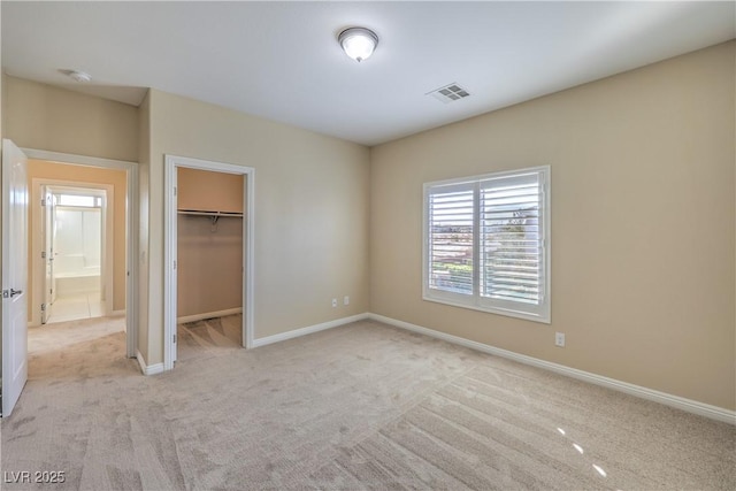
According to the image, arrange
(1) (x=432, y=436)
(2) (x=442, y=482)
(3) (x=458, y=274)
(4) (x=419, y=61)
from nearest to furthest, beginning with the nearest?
(2) (x=442, y=482)
(1) (x=432, y=436)
(4) (x=419, y=61)
(3) (x=458, y=274)

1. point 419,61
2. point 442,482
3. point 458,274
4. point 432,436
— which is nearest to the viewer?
point 442,482

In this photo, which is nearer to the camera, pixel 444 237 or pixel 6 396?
pixel 6 396

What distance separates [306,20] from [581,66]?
2.30 m

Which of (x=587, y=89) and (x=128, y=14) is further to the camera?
(x=587, y=89)

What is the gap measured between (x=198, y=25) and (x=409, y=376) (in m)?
3.36

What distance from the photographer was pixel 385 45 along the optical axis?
7.82ft

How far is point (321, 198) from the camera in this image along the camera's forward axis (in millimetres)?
4566

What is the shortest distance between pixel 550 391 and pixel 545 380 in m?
0.23

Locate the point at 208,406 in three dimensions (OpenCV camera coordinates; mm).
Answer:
(-1280, 1294, 2508)

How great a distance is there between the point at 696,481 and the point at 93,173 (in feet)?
25.1

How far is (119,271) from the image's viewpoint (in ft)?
17.7

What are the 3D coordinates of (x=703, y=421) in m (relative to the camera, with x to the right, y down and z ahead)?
(2.50, 1.31, 2.33)

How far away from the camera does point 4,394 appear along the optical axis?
2.29 meters

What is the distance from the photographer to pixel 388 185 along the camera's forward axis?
4922mm

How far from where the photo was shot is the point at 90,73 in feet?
9.21

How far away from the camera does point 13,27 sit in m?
2.18

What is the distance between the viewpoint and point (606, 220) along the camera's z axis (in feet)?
9.37

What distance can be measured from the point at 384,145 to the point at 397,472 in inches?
169

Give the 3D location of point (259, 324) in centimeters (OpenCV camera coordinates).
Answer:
(-136, 99, 390)

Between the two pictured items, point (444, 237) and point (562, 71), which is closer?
point (562, 71)

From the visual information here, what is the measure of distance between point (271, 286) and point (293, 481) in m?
2.57

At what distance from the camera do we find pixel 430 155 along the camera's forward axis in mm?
4305
